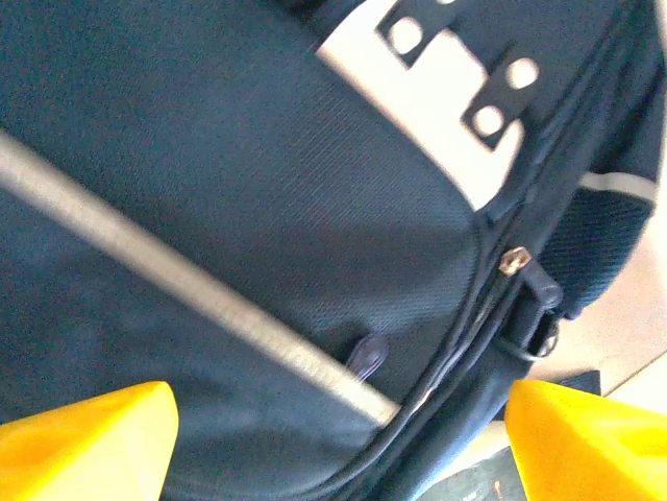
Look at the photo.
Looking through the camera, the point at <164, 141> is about 5.4 in away.
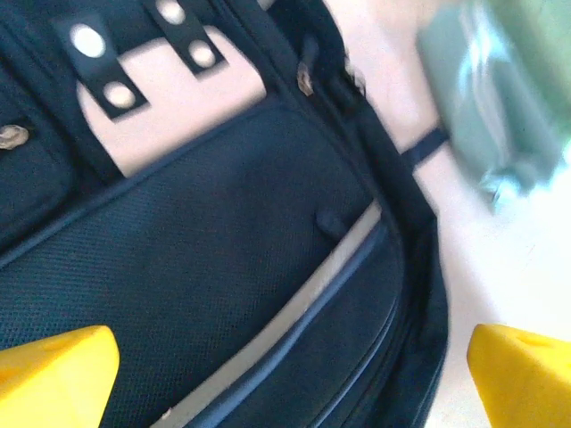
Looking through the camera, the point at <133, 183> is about 7.3 in away.
